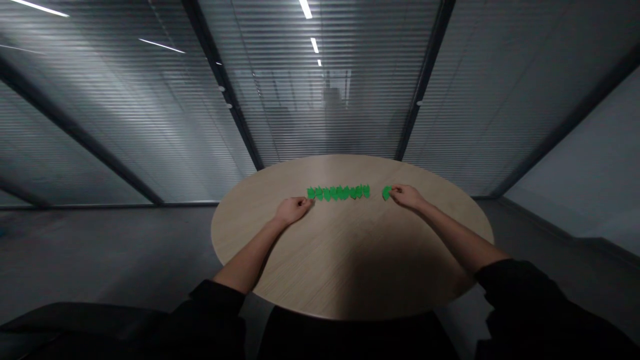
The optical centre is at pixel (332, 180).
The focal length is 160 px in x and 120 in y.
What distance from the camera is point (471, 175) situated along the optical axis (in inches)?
53.67

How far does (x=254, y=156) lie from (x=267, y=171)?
0.571 m

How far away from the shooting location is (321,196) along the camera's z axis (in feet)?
1.769

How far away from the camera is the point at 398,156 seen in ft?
3.989

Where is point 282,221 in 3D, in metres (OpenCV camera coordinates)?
(-0.124, 0.136, 0.387)

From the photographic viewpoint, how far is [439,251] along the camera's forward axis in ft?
1.143

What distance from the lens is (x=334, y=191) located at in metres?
0.552

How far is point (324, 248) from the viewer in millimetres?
353

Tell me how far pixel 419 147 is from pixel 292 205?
3.742ft

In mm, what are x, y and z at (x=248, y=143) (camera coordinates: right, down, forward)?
(-592, -342, 1099)

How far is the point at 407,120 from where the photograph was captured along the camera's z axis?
1.021m

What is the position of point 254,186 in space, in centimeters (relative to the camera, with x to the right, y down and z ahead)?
(-30.6, 3.4, 60.9)

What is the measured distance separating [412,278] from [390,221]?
0.170 meters

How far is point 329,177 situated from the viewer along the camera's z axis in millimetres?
670

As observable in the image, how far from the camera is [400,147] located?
116.9 centimetres

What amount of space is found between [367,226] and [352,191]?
0.173 m

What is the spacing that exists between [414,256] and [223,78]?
4.294 feet
